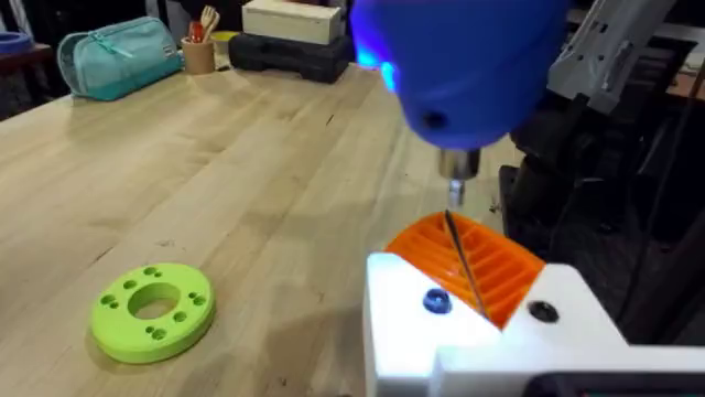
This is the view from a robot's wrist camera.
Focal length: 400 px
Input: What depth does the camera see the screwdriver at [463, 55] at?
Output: 8.2 centimetres
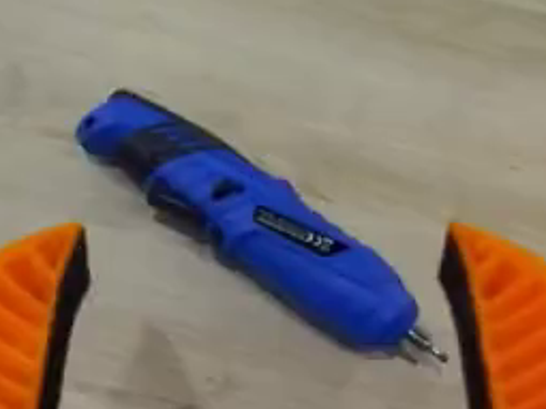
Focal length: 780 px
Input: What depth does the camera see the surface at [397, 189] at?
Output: 48.1 centimetres
